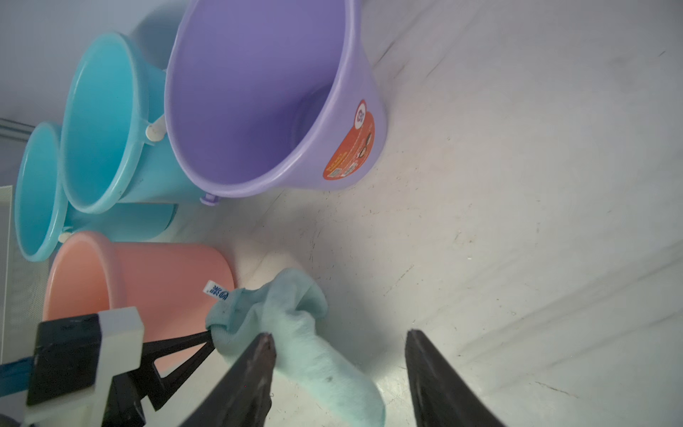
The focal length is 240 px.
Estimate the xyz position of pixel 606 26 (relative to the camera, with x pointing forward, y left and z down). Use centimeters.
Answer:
(23.3, -26.3, -16.6)

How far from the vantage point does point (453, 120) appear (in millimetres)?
288

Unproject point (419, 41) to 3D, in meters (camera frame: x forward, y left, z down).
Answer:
(0.312, -0.107, -0.204)

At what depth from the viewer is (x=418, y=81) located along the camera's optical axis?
12.15 inches

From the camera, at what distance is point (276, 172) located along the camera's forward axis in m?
0.177

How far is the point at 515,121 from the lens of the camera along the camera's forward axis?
0.261 meters

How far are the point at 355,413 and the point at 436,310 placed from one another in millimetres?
134

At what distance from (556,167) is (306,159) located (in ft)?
0.836

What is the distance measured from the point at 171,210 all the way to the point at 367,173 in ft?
1.465

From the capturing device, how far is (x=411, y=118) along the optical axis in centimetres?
31.0

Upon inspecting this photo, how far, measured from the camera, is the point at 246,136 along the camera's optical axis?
299 millimetres

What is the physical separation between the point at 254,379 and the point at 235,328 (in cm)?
22.9

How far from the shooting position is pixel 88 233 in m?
0.292

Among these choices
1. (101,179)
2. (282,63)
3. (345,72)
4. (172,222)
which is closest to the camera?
(345,72)

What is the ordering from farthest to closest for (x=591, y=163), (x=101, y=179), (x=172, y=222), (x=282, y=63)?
(x=172, y=222) → (x=101, y=179) → (x=282, y=63) → (x=591, y=163)

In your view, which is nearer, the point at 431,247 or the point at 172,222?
the point at 431,247

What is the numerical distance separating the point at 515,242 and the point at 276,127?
1.065ft

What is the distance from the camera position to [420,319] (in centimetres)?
29.0

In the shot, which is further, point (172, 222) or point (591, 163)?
point (172, 222)

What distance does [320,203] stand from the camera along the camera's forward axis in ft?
1.185

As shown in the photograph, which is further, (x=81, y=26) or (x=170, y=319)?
(x=81, y=26)

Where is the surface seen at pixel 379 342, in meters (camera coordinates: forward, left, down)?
(0.309, -0.055, 0.161)
